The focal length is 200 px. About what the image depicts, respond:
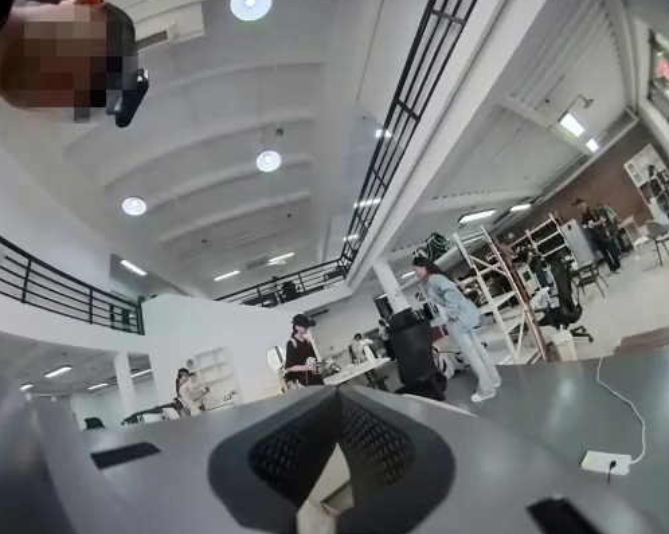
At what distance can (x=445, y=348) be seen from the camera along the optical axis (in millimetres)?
2501

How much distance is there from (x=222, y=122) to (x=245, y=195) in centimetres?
230.7

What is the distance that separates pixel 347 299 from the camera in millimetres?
6604

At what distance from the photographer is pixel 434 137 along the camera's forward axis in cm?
185.1

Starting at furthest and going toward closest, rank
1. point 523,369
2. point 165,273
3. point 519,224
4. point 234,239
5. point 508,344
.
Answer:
point 234,239 → point 165,273 → point 519,224 → point 508,344 → point 523,369

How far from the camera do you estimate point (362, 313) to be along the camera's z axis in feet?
21.22

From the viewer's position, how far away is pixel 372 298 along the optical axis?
6.69 meters

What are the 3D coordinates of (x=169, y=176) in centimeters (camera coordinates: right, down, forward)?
(-404.5, -231.6, 407.6)

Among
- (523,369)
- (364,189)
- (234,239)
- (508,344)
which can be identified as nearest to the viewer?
(523,369)

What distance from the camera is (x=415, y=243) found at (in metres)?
4.76

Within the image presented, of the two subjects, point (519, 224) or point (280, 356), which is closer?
point (280, 356)

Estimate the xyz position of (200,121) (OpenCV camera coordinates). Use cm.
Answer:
(-281.6, -313.2, 341.0)

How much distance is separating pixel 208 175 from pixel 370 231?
437.9 cm

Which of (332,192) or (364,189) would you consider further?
(332,192)

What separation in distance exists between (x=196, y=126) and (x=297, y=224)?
4.84 m

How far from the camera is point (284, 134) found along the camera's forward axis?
4.59 m

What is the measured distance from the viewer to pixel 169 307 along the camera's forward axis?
153.39 inches

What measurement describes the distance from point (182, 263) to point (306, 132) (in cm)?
643.3

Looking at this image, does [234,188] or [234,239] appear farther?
[234,239]

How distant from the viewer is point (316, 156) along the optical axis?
532.4 cm

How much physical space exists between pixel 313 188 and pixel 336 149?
2.21 meters

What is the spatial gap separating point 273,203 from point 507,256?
252.65 inches

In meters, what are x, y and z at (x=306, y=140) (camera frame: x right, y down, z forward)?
(-0.741, -3.371, 4.958)
